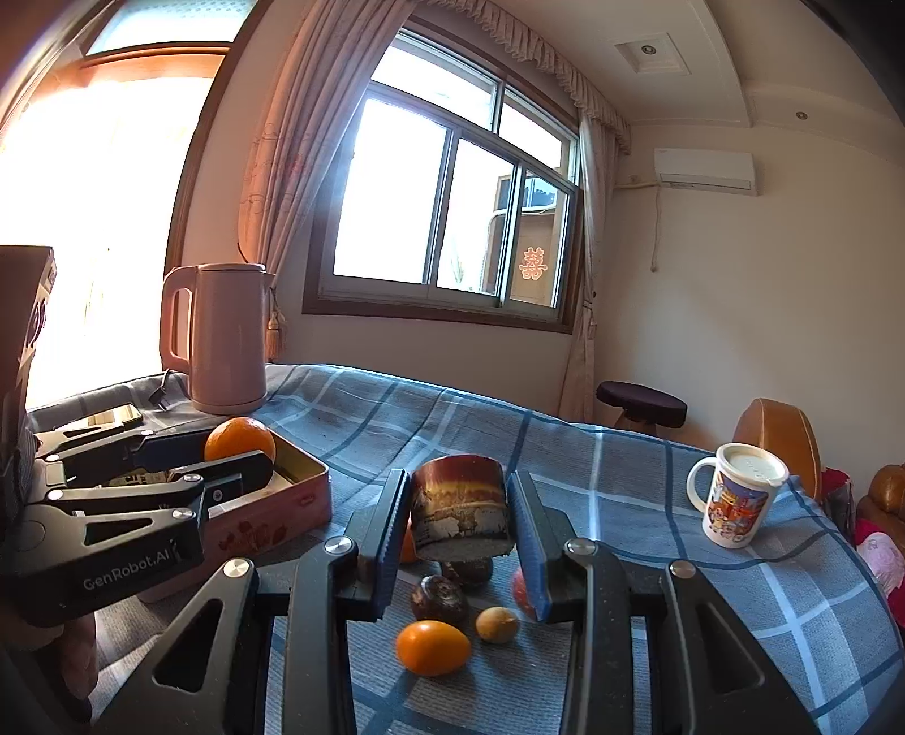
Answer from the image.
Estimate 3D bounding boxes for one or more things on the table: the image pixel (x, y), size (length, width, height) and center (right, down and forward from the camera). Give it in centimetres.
brown nut: [498, 625], [2.7, 1.6, 2.2], [2.6, 16.1, 16.8] cm

